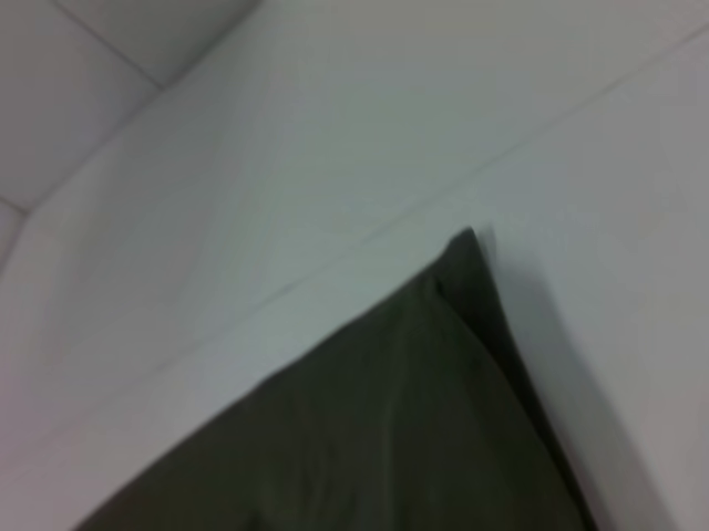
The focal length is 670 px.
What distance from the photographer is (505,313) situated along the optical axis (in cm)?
34.7

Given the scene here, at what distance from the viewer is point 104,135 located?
111.8 cm

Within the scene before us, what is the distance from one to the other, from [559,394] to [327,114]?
1.341 feet

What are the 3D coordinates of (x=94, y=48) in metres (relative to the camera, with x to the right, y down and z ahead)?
(-0.395, -0.329, 1.005)

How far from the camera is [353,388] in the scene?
1.285ft

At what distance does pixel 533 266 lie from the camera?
0.352m

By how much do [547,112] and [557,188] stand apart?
0.067 m

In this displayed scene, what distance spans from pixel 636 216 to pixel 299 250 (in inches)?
10.78

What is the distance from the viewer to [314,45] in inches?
29.61

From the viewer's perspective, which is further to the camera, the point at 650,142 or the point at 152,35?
the point at 152,35

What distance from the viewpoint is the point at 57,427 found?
2.163ft

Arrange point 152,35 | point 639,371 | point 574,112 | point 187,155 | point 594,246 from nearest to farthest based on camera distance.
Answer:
point 639,371
point 594,246
point 574,112
point 187,155
point 152,35

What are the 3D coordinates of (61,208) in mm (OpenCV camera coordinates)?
(-495, -101, 1120)

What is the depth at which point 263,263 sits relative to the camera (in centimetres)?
55.9

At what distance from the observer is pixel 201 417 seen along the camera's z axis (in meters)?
0.493

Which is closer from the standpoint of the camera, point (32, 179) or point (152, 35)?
point (152, 35)

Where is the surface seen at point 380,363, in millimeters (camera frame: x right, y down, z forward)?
(11, 54, 386)

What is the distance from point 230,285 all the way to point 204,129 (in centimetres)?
34.7

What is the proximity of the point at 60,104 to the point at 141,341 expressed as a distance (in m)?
0.606

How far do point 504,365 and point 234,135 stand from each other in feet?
1.743

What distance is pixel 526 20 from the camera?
48.7 centimetres

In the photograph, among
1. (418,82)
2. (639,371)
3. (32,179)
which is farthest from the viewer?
(32,179)

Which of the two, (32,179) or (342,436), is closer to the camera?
(342,436)
